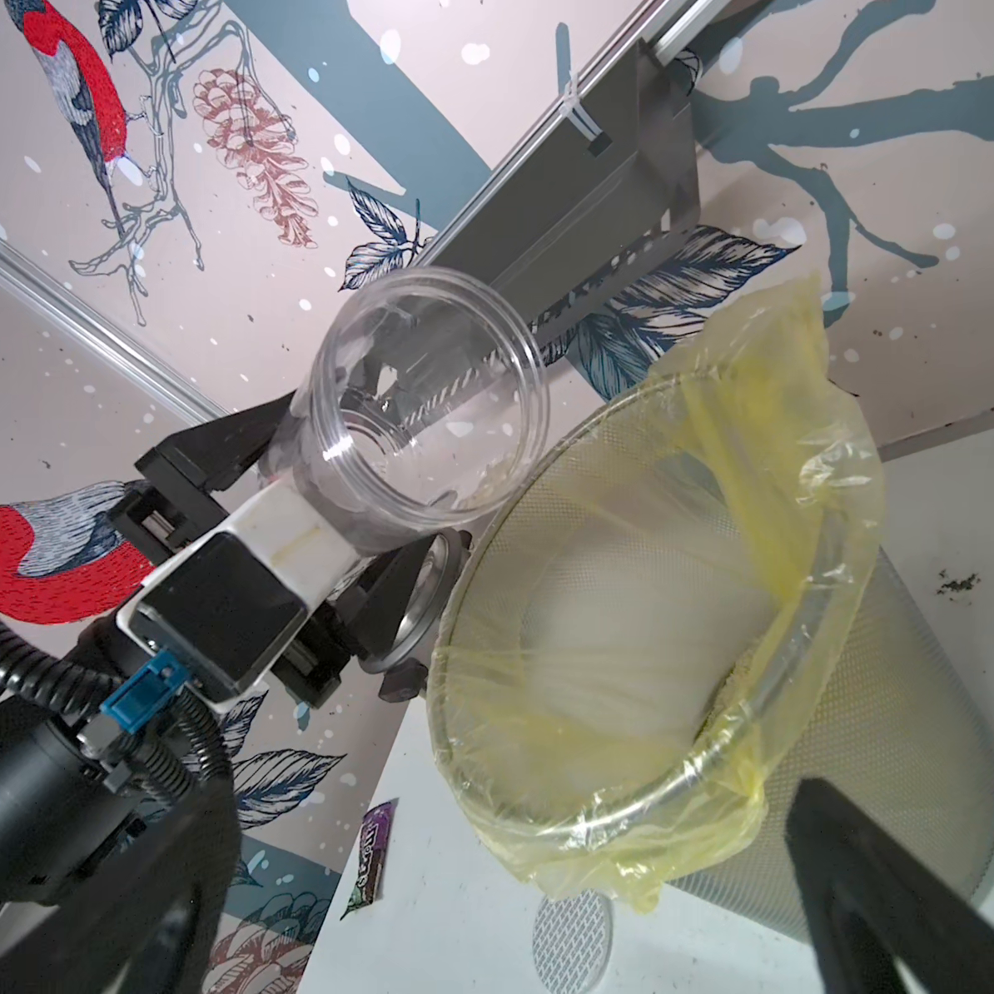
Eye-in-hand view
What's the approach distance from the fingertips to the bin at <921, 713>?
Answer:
5.6 inches
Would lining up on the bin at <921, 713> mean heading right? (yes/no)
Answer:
yes
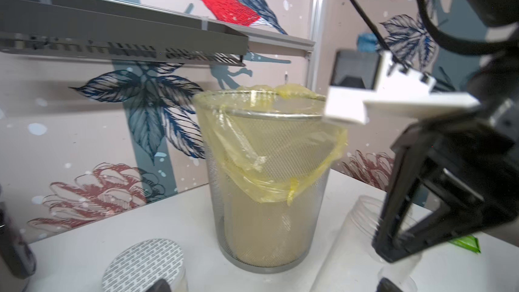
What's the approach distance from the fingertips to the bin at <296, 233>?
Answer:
8.3 inches
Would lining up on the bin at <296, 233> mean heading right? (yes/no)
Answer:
yes
